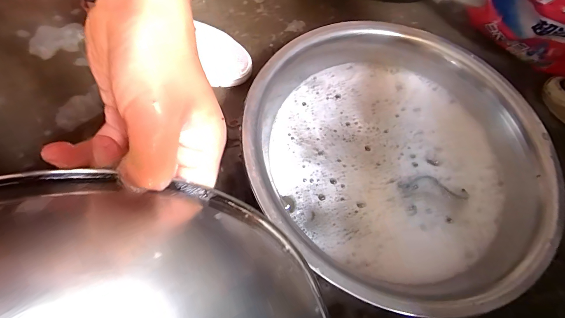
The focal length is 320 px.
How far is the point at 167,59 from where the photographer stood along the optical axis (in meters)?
0.148

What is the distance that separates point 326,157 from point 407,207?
0.107 meters

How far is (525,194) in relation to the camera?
13.72 inches

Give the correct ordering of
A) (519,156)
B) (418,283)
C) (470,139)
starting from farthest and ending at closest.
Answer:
(470,139), (519,156), (418,283)

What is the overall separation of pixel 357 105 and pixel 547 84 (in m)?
0.353

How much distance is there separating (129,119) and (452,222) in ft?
1.119

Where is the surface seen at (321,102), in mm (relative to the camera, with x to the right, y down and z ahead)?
(53, -75, 415)

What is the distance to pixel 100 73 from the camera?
0.174m

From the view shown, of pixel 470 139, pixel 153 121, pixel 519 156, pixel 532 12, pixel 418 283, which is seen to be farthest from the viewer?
pixel 532 12

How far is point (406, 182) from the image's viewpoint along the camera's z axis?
372mm

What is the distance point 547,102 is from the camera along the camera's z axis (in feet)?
1.672

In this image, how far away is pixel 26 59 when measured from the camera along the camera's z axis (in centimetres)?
45.9

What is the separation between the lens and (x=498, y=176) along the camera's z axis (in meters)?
0.378

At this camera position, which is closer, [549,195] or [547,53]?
[549,195]

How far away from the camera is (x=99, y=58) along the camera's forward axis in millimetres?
168

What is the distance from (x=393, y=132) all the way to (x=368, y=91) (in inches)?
2.78

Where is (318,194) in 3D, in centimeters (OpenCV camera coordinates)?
(4.2, 3.9, 36.0)

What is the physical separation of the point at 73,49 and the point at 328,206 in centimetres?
43.1

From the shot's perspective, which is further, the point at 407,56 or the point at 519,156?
the point at 407,56

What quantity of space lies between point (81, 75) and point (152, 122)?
0.388 m

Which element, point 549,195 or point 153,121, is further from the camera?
point 549,195

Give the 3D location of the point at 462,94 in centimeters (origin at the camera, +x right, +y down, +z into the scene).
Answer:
(24.7, -8.9, 42.4)

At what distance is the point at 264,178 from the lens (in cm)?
30.7
